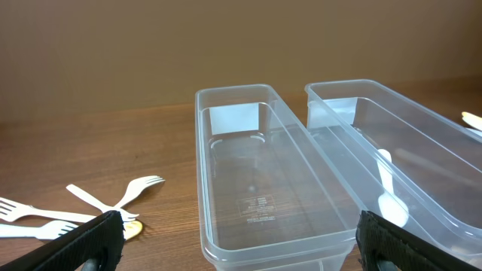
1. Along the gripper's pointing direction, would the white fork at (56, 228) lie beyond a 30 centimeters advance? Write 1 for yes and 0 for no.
0
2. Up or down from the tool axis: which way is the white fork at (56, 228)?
Down.
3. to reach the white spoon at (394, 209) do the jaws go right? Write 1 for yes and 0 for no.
1
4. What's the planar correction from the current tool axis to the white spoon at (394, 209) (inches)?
Right by 6.7 inches and down by 4.7 inches.
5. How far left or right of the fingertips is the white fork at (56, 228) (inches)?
Left by 8.7 inches.
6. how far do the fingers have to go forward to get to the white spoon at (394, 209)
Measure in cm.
13.5 centimeters.
